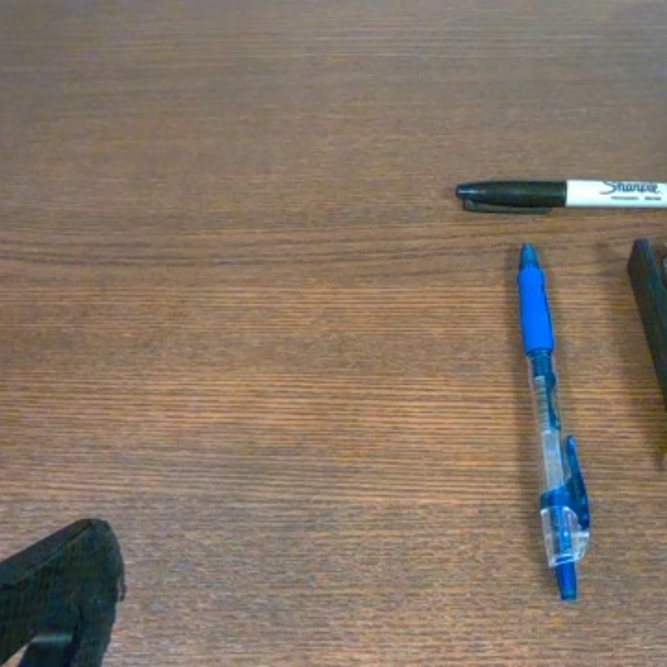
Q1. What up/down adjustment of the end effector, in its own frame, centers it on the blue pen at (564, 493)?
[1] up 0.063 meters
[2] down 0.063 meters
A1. [2] down 0.063 meters

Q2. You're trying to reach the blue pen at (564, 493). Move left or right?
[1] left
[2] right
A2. [2] right

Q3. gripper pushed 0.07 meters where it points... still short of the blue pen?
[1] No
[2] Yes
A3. [2] Yes

